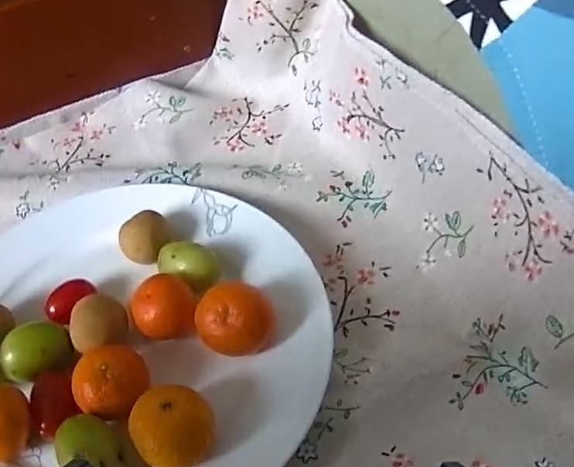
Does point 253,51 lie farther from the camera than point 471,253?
Yep.

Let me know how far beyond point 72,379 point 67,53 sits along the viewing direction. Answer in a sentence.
The additional distance from the camera to point 67,53, beyond point 72,379, is 0.142 meters.

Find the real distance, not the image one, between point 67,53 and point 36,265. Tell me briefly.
Straight-line distance, point 67,53 to point 36,265: 0.161 meters.

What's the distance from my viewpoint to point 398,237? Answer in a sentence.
From the viewpoint of this photo, point 398,237 is 0.303 meters away.

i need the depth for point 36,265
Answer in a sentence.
Point 36,265 appears at a camera distance of 0.293 meters.

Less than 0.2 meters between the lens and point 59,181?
Nope.

